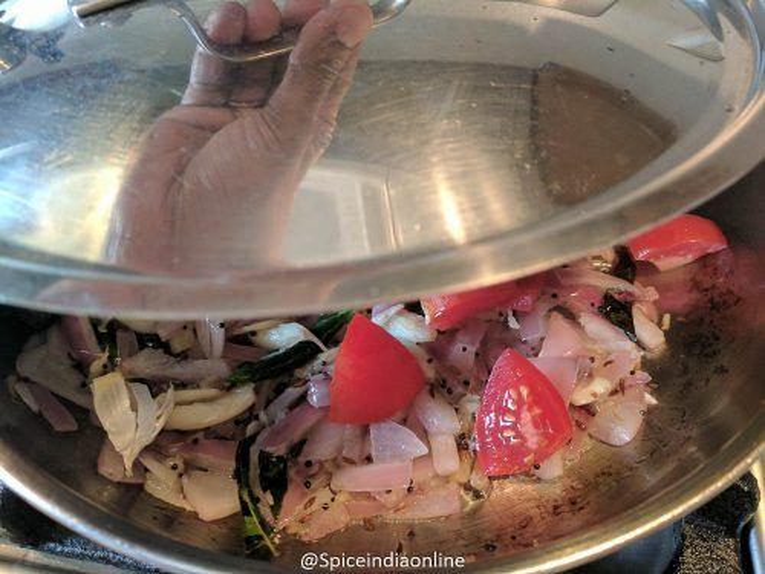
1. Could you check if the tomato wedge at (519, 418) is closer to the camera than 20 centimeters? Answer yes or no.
no
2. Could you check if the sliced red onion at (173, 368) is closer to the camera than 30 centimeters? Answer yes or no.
no
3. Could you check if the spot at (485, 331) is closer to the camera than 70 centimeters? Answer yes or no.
yes
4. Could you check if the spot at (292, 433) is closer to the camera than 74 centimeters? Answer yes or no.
yes
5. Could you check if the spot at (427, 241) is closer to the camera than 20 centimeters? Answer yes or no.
no
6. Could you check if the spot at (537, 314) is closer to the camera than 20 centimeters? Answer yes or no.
no
